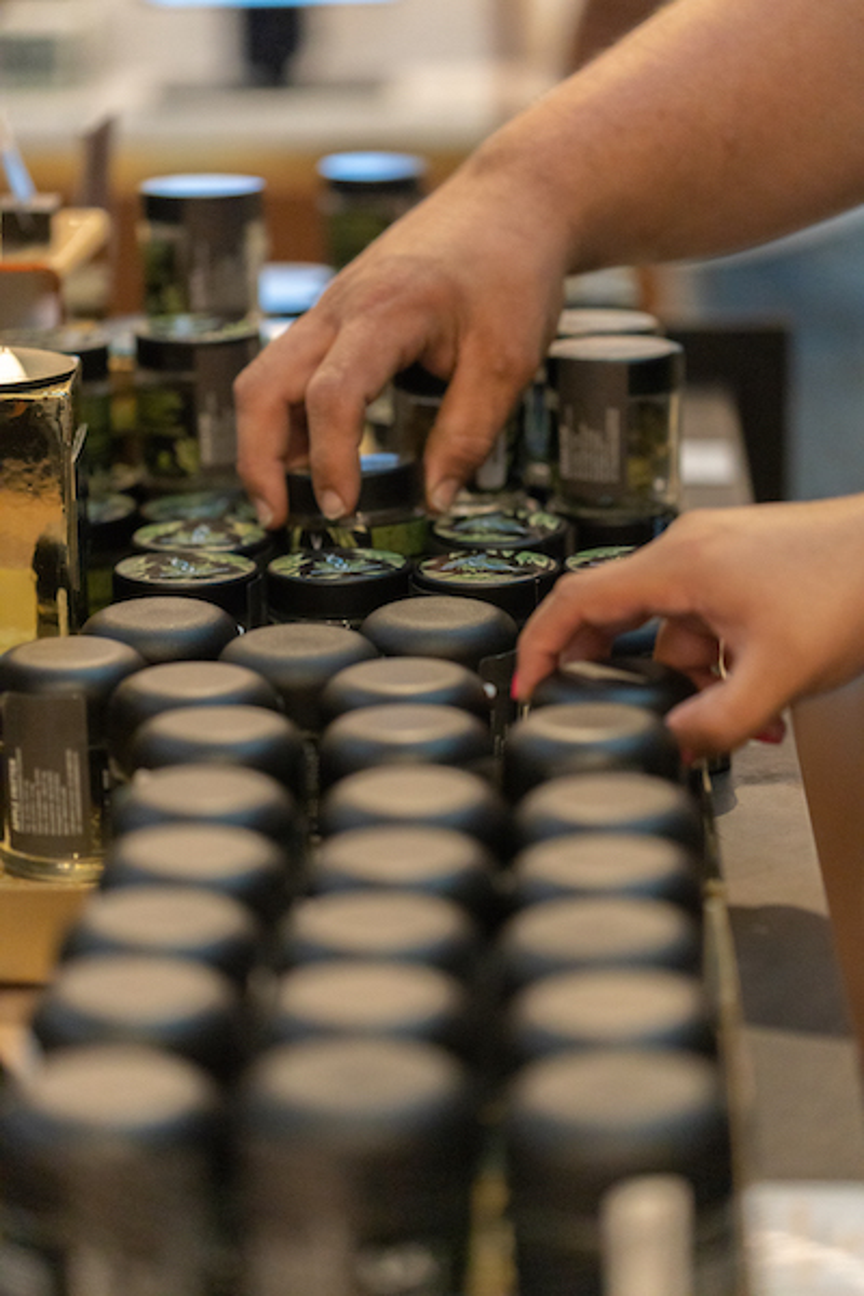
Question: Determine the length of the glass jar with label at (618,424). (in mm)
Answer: 74

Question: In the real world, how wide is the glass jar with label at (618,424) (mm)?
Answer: 50

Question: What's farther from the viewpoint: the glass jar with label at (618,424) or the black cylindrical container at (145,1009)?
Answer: glass jar with label

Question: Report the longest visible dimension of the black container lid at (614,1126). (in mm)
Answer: 54

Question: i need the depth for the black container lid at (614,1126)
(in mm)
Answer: 661

